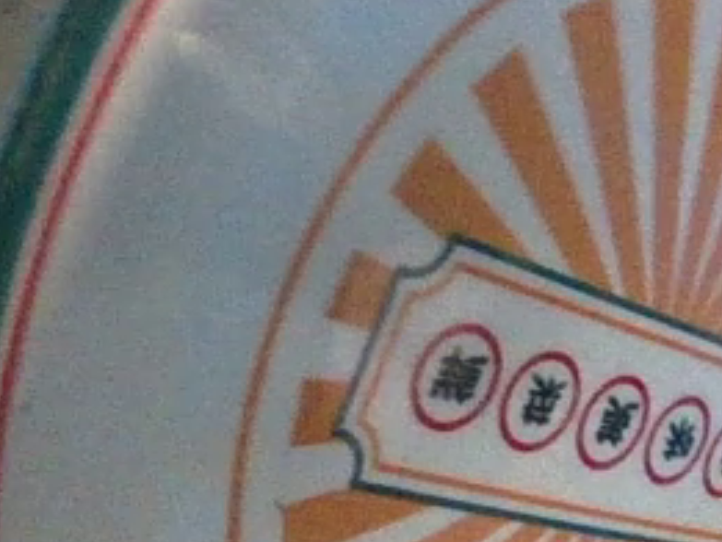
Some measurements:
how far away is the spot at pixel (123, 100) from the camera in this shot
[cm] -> 8.4
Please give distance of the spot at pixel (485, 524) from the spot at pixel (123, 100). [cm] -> 6.9
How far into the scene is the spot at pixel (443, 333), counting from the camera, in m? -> 0.114
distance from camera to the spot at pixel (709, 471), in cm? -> 15.0
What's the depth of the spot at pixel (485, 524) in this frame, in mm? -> 127
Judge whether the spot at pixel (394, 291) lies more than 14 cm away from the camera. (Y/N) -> N
